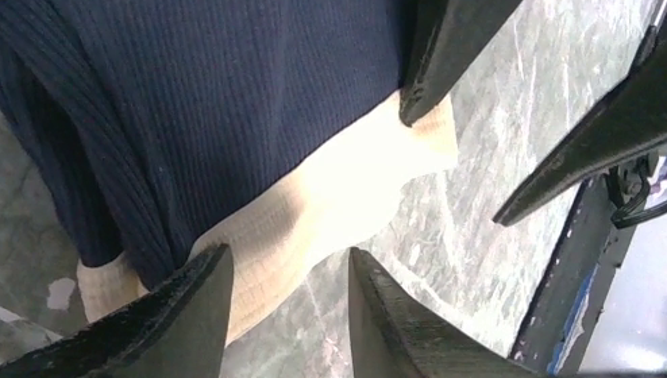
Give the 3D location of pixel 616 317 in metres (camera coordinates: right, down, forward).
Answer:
(0.232, 0.106, 0.487)

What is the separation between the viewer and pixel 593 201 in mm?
386

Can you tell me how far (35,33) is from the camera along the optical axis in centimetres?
10.4

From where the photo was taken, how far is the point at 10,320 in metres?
0.118

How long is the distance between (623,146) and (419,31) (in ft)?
0.211

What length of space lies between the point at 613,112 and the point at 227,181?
0.299 feet

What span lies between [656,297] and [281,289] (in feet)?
1.859

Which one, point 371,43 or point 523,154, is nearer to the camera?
point 371,43

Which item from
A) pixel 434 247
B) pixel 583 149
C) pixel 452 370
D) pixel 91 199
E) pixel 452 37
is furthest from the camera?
pixel 434 247

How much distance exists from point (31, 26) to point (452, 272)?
0.203 meters

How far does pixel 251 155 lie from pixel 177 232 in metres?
0.028

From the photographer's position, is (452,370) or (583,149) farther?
(583,149)

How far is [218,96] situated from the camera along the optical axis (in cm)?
13.9

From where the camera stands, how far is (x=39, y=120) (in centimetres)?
11.0

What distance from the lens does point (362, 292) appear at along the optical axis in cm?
11.3

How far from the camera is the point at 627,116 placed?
13.0cm

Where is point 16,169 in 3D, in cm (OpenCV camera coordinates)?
(-6.3, -0.4, 11.3)

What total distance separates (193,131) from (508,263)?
0.217m

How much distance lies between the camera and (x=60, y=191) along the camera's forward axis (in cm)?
11.6

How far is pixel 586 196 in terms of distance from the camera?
376 mm

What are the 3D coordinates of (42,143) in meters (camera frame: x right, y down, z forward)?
(-0.057, -0.009, 0.111)

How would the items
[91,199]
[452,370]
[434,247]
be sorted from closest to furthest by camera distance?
[452,370] → [91,199] → [434,247]
